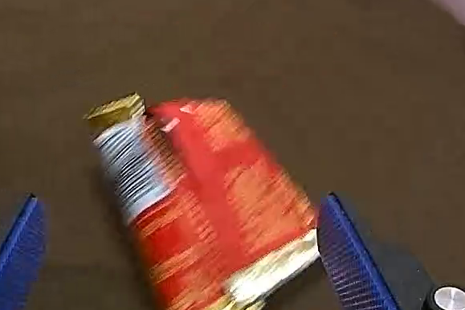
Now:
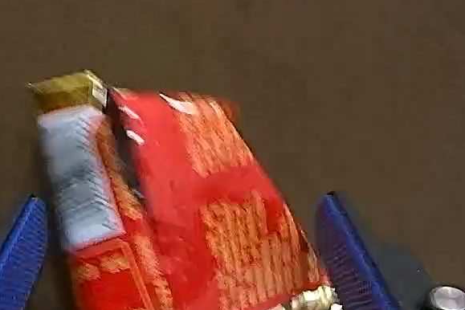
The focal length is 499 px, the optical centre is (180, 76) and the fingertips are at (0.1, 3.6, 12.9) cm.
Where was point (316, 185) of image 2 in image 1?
[317, 187]
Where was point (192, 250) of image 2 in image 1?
[220, 203]
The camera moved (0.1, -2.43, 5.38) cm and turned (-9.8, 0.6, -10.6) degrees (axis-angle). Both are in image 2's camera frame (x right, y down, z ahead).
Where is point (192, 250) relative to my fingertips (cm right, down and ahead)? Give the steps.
Same point in image 1: (220, 203)
Lens distortion: small
With the camera's turn undone = (220, 203) rotated by (9.8, -0.6, 10.6) degrees = (198, 120)
Parallax in y = 120 − 250 = -130 px
Pixels from centre = 120 − 76 = 44 px
Depth = (focal length × move down − pixels from centre × move ahead) / parallax = (499 × (-2.43) − 44 × 5.38) / (-130) = (-1212.57 − 236.72) / (-130) = -1449.29 / (-130) = 11.1 cm
Right of the camera ≈ 0.3 cm
Down from the camera ≈ 4.1 cm
Offset = (right, down, depth) − fingertips = (0.3, 4.1, 11.1) − (0.1, 3.6, 12.9) = (0.2, 0.5, -1.8) cm
Between the fingers? yes
